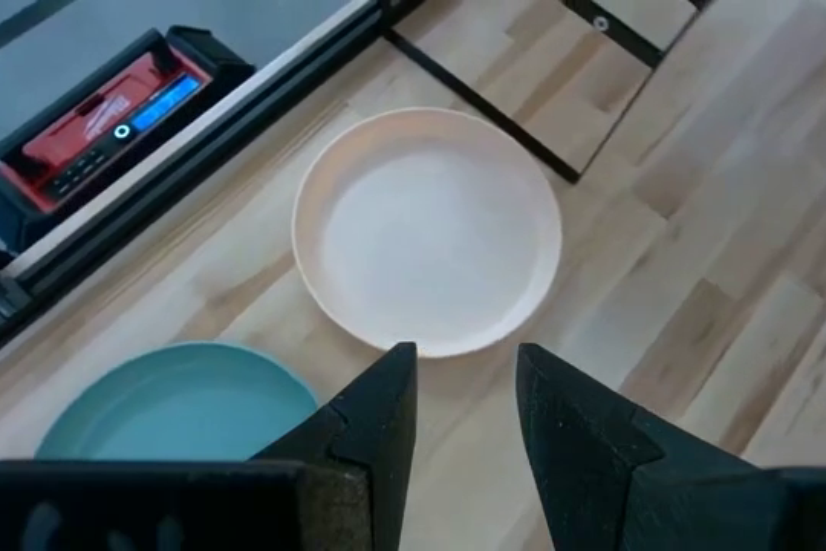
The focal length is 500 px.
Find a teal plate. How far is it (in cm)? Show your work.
Position in the image: (202, 400)
Endpoints: (74, 401), (315, 401)
Span in the image = 315 - 74 = 241 px
Physical span ≈ 14.6 cm
Depth = focal length · physical span / span in the image = 500 · 14.6 / 241 = 30.3 cm
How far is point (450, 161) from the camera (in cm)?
38.1
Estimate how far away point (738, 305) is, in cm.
36.1
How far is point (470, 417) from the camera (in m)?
0.33
